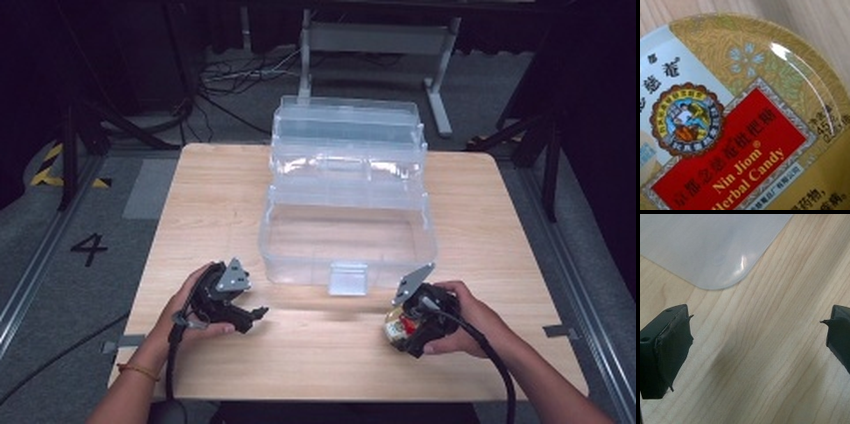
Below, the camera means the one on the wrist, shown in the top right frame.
What's the z-distance of pixel (690, 19) from the camera? A rough figure will do.
79 mm.
What's the distance to the round candy tin @ (721, 147) from the camera position? A rough figure will do.
80 mm.
distance from camera to pixel (707, 93)? A rough figure will do.
79 mm.
Range to pixel (801, 110)? A rough figure will do.
83 mm.
Tell me how far it is between pixel (690, 19) and pixel (753, 139). A rough figure will do.
32 mm.
